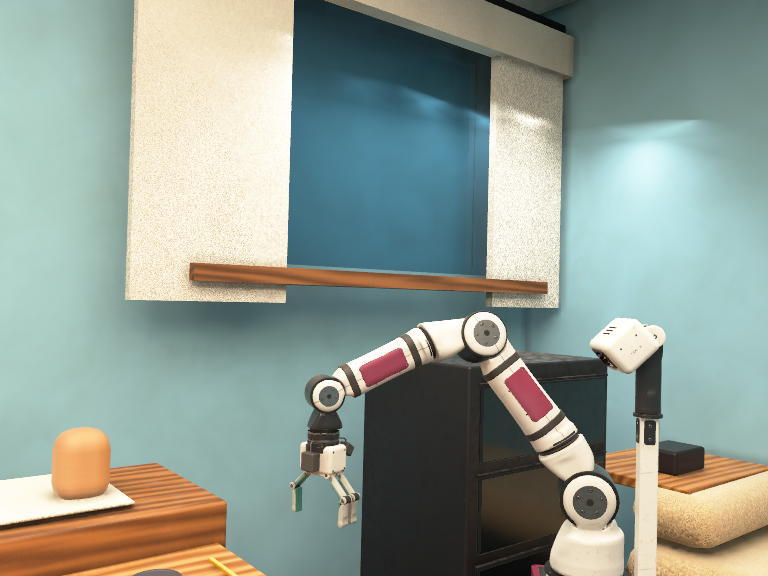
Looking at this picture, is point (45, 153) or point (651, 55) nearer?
point (45, 153)

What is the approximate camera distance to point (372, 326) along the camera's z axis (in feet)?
10.374

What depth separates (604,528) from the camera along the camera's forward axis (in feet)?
4.584

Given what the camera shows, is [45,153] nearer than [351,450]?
No

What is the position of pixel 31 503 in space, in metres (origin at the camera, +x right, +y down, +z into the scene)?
(-0.834, 0.510, 1.648)

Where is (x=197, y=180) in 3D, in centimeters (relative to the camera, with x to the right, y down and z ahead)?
(-64.0, -36.9, 239.1)

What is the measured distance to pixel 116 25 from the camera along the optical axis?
8.058 ft

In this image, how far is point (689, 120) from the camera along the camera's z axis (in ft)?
10.216

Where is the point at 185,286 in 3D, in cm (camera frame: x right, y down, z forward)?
(-67.4, -0.5, 236.5)

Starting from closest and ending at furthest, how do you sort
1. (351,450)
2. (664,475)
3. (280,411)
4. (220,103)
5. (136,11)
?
1. (351,450)
2. (136,11)
3. (220,103)
4. (664,475)
5. (280,411)

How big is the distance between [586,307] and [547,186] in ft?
2.117

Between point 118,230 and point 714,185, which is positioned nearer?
point 118,230

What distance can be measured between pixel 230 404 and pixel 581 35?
253.6 cm

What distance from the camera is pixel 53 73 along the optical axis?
91.70 inches

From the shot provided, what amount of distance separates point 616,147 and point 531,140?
41.0 centimetres

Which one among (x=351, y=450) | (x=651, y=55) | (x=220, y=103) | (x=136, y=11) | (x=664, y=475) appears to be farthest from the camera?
(x=651, y=55)

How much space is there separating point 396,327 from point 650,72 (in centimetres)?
169.0

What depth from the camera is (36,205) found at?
7.539 ft

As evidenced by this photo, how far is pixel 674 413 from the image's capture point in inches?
123.14

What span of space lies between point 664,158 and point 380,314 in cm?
149.0

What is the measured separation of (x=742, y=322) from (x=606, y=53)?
1.476 metres

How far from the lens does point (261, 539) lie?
110.84 inches

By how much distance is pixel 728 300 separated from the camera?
2954 mm
